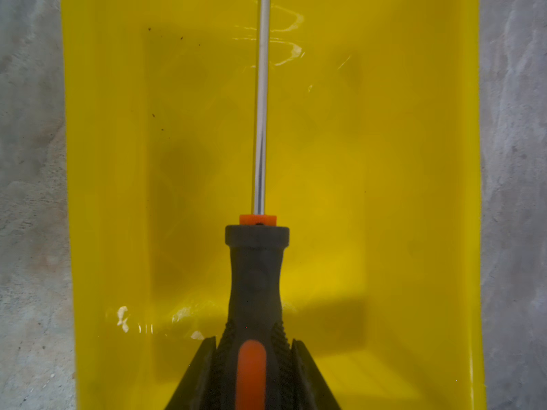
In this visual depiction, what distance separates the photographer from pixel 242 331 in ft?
0.234

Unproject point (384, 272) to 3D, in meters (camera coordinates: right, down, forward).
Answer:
(0.075, 0.044, 0.165)

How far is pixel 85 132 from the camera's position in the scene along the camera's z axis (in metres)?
0.071

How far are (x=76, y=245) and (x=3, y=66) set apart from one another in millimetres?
141

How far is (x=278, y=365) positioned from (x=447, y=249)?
4.22 inches

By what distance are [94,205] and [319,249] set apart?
135mm

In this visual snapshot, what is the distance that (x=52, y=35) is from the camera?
131 millimetres

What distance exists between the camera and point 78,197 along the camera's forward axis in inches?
2.75

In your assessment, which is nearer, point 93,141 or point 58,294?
point 93,141

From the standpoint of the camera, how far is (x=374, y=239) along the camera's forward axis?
0.171 metres

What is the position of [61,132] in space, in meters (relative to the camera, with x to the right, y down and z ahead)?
(-0.130, -0.042, 0.130)

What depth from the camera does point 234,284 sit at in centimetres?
7.7

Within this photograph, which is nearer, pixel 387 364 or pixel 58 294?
pixel 58 294

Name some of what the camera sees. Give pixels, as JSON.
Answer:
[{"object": "screwdriver", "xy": [257, 255]}, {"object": "yellow bin", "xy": [393, 178]}]

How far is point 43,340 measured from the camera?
0.124 m

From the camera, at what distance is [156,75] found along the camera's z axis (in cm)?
14.0

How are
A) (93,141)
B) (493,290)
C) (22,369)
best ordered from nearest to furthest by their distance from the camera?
(93,141)
(22,369)
(493,290)

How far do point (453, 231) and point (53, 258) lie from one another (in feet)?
0.738
